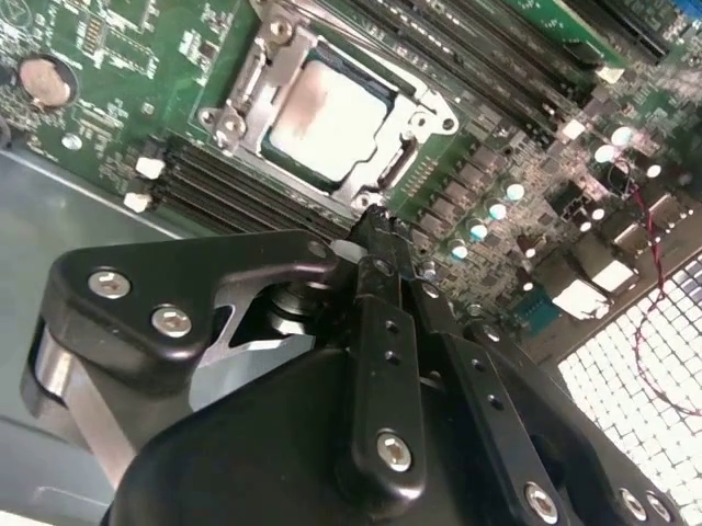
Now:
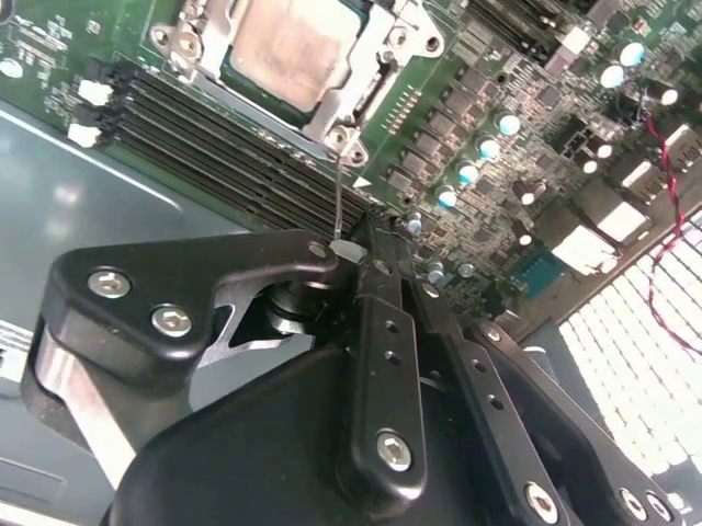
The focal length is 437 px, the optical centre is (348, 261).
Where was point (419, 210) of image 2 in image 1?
[433, 260]
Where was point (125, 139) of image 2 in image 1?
[171, 201]
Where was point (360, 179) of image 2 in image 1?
hidden
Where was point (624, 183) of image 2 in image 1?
[615, 240]
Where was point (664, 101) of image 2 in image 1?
[649, 174]
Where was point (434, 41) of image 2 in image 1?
[450, 121]
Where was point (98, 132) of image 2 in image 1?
[150, 198]
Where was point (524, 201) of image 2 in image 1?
[528, 254]
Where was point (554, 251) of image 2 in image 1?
[554, 300]
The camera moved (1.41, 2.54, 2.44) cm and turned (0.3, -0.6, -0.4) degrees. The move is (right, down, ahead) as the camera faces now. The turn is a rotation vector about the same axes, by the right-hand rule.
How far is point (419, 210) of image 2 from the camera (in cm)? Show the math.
Same point in image 1: (433, 260)
Lens distortion: small
Corrected for the turn = (433, 260) rotated by (-0.3, 0.6, 0.4) degrees = (438, 263)
Parallax in y = 263 - 210 = 53 px
Pixels from centre = 263 - 261 = 2 px
Depth = (focal length · move down - pixels from centre · move ahead) / parallax = (437 · 2.54 - 2 · 2.44) / 53 = (1109.98 - 4.88) / 53 = 1105.1 / 53 = 20.9 cm
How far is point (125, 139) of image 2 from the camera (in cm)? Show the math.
Same point in image 1: (171, 201)
Lens distortion: small
Corrected for the turn = (171, 201) rotated by (-0.3, 0.6, 0.4) degrees = (177, 202)
Parallax in y = 202 - 139 = 63 px
Pixels from centre = 202 - 261 = -59 px
Depth = (focal length · move down - pixels from centre · move ahead) / parallax = (437 · 2.54 - (-59) · 2.44) / 63 = (1109.98 - (-143.96)) / 63 = 1253.94 / 63 = 19.9 cm
